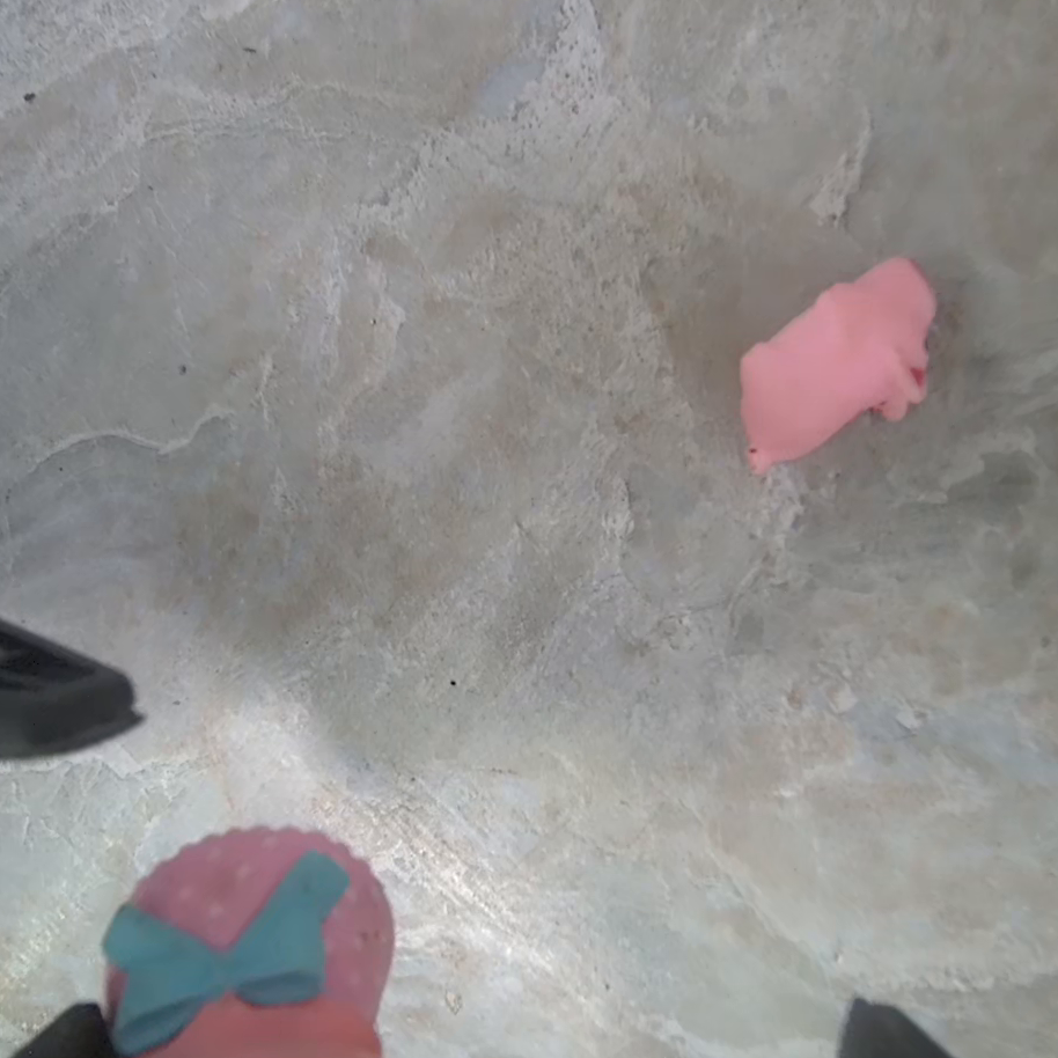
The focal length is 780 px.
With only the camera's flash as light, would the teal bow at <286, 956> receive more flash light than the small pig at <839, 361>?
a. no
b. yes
b
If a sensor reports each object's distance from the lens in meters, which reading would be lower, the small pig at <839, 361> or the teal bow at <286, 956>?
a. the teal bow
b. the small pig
a
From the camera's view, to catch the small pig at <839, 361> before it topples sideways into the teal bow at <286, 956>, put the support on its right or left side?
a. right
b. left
b
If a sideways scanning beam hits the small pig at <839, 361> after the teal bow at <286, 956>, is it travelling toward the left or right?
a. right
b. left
a
